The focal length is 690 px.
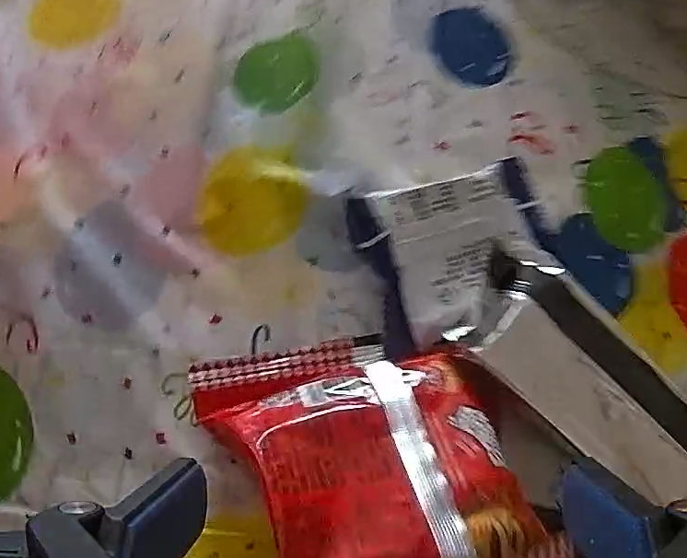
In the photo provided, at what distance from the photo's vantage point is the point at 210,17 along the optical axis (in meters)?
0.30

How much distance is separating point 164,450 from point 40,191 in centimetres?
11.3

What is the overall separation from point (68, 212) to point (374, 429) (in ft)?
0.47

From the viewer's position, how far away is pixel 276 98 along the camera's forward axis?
283 millimetres

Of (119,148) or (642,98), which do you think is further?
(642,98)

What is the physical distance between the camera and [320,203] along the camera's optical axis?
0.27 meters

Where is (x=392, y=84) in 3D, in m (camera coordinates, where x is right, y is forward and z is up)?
(0.021, 0.296, 0.086)

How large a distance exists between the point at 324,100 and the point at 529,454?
0.17 m

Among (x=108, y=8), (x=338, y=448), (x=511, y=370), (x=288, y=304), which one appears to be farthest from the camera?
(x=108, y=8)

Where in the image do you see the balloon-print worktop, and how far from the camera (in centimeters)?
[116,78], 27.8 centimeters

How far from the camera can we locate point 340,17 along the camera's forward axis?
30.9 cm

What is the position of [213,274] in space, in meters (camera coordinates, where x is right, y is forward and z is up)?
(-0.047, 0.248, 0.002)

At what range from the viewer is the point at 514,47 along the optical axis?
318mm

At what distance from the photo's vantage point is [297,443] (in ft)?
0.64

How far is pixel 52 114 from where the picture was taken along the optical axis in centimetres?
26.6

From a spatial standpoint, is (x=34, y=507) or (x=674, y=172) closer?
(x=34, y=507)

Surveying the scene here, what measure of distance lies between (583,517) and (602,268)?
17.3cm

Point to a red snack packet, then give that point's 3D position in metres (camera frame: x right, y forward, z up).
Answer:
[383, 482], at (0.011, 0.188, -0.057)

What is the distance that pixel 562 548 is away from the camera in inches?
7.31
